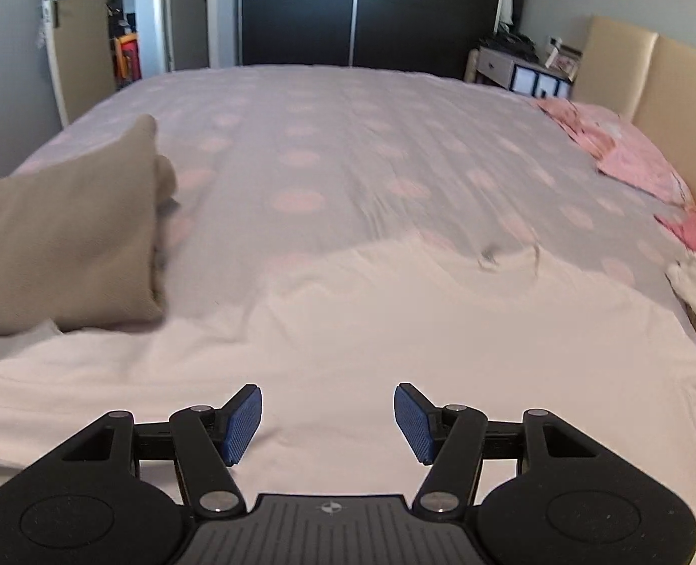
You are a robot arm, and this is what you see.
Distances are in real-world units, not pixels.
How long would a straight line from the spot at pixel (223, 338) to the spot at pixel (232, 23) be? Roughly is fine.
214cm
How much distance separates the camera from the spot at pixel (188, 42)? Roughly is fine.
270cm
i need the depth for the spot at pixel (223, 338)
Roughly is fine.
31cm
